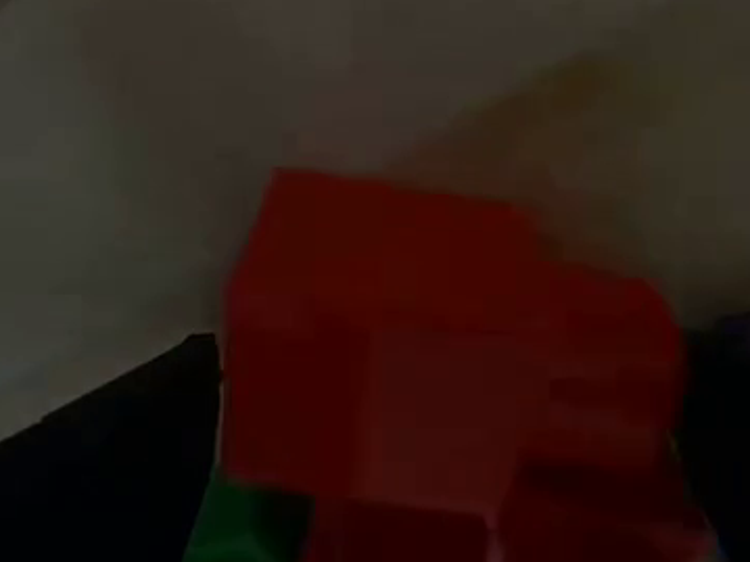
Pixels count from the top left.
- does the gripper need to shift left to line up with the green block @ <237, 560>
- Yes.
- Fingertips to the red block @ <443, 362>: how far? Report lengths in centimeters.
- 2.9 cm.
